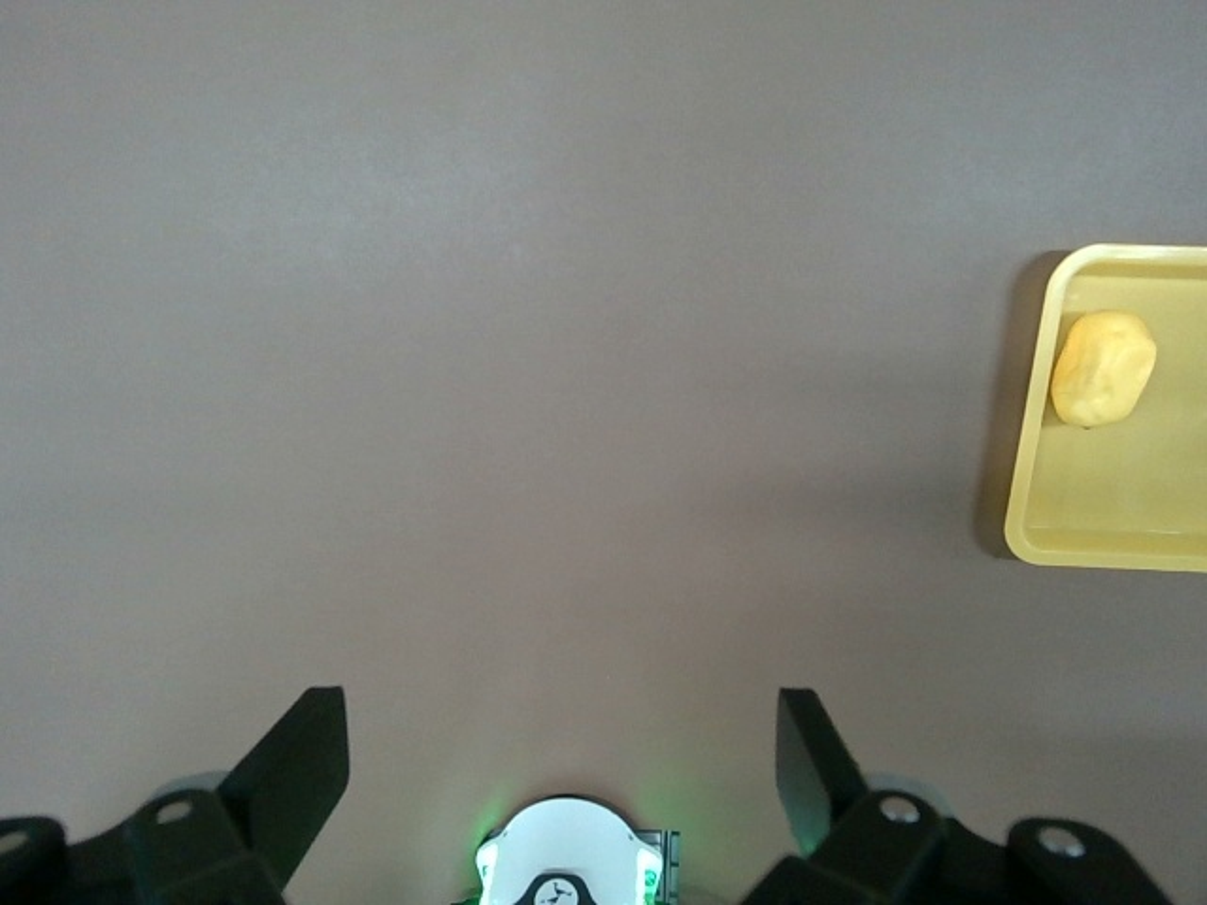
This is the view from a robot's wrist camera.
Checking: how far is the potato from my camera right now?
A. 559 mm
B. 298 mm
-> A
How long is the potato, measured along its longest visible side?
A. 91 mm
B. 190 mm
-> A
